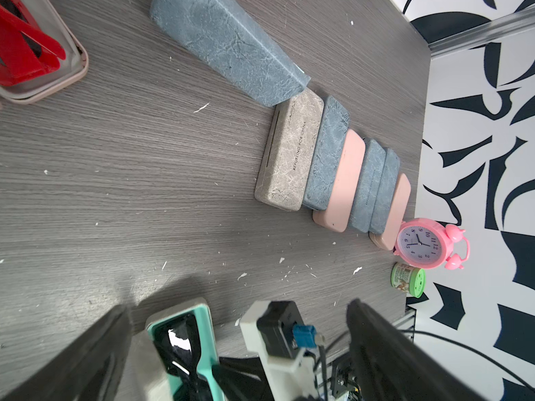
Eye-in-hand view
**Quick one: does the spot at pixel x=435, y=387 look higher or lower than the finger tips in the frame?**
lower

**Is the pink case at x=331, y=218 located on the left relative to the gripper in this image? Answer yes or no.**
no

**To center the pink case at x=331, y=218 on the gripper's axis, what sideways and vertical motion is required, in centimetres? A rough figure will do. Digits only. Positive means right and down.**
16, 12

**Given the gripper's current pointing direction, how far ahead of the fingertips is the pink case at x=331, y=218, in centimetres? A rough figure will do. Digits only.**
25

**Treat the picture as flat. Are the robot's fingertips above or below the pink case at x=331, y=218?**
below

